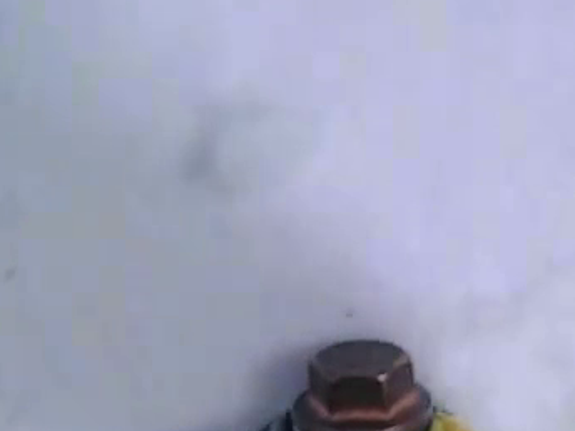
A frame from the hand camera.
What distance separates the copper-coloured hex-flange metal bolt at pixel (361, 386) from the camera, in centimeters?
10.8 cm
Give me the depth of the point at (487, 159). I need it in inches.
4.6 in
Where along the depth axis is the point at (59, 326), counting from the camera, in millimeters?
122 mm
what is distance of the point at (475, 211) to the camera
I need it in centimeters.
11.8 cm
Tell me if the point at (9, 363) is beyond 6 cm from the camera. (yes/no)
Yes
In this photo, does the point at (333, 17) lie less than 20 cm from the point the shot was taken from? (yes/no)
Yes
